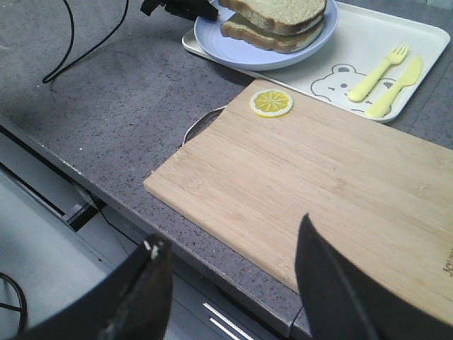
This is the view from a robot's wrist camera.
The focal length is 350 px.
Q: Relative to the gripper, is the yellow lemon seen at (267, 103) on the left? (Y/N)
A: N
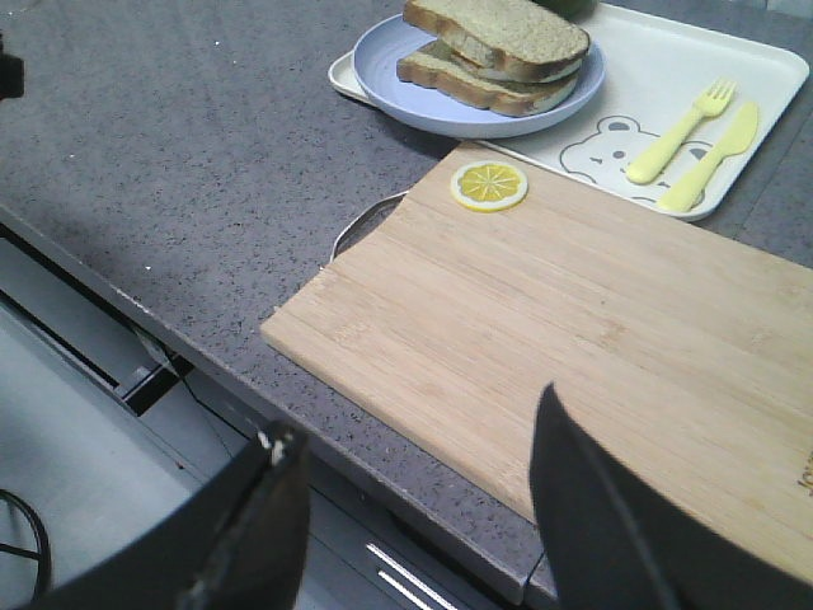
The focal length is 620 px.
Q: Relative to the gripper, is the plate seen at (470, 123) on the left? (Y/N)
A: N
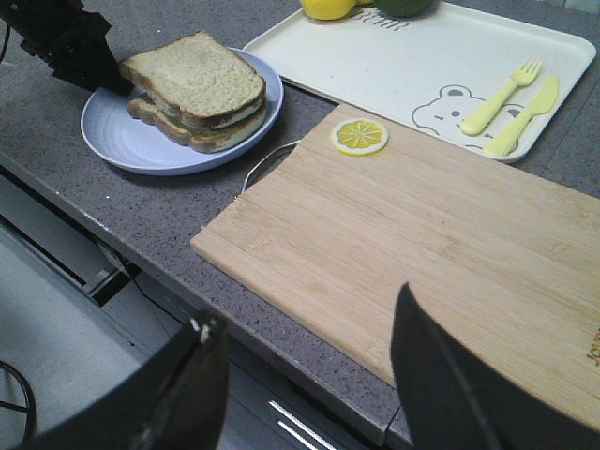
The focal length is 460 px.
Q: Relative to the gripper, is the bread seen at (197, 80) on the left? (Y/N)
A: Y
